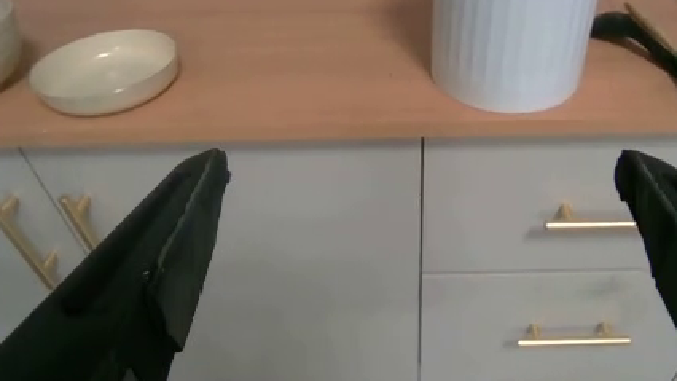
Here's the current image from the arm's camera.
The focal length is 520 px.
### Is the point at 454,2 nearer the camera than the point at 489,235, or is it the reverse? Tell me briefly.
Going with the point at 454,2.

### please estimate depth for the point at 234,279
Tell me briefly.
About 659mm from the camera.

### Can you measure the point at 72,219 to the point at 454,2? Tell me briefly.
Straight line: 454mm.

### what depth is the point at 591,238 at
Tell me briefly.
Close to 560mm.

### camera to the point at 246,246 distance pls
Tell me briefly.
Estimated at 611mm.

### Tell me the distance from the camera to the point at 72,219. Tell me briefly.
583mm from the camera.

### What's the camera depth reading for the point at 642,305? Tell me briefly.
637mm, roughly.

